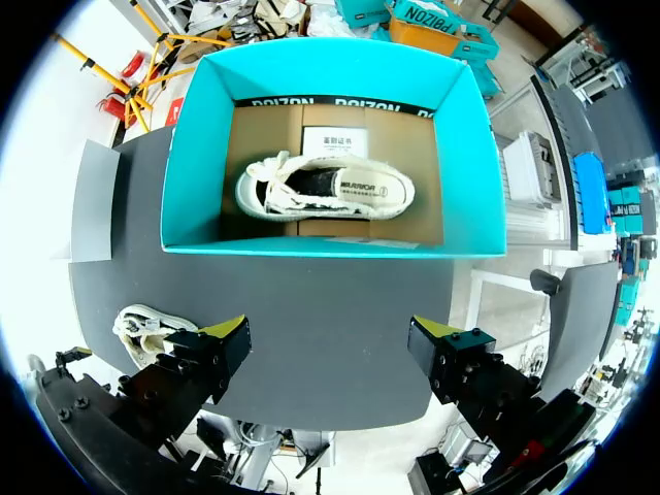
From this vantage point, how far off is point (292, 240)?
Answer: 10.8 inches
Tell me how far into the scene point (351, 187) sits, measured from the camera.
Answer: 11.6 inches
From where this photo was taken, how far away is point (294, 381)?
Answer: 13.8 inches
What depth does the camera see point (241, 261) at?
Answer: 13.6 inches
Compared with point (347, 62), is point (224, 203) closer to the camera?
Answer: no
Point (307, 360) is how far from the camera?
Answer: 13.8 inches
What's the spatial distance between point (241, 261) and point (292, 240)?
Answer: 5.1 inches
